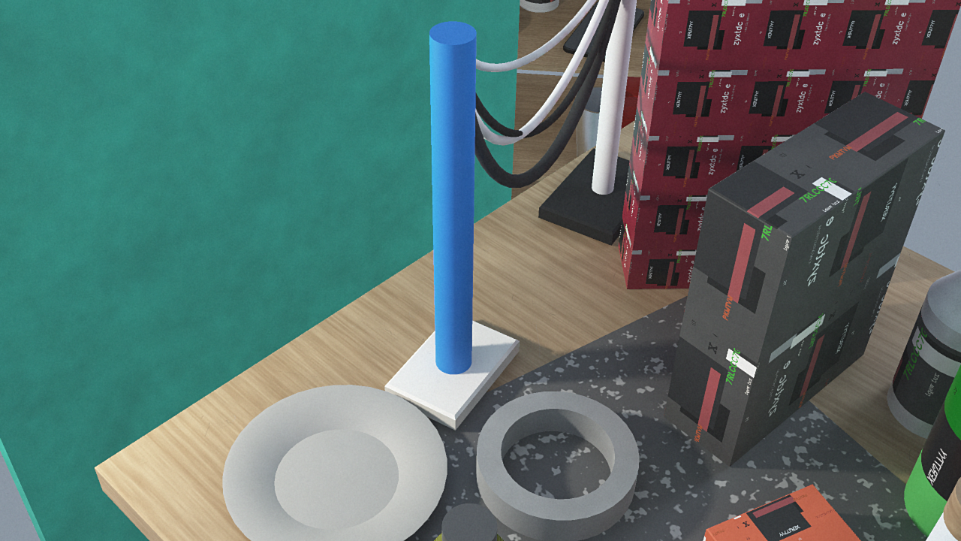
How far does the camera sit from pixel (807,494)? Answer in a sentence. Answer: The image puts pixel (807,494) at a depth of 687 millimeters.
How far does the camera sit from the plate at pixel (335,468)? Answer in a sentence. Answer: The image puts the plate at pixel (335,468) at a depth of 728 millimeters.
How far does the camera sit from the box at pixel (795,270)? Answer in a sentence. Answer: The image puts the box at pixel (795,270) at a depth of 631 millimeters.
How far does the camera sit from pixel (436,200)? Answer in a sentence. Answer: The image puts pixel (436,200) at a depth of 678 millimeters.
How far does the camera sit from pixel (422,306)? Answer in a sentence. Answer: The image puts pixel (422,306) at a depth of 853 millimeters.
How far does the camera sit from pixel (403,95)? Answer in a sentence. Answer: The image puts pixel (403,95) at a depth of 1059 millimeters.
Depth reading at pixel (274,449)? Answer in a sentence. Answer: Looking through the camera, pixel (274,449) is about 734 millimeters away.
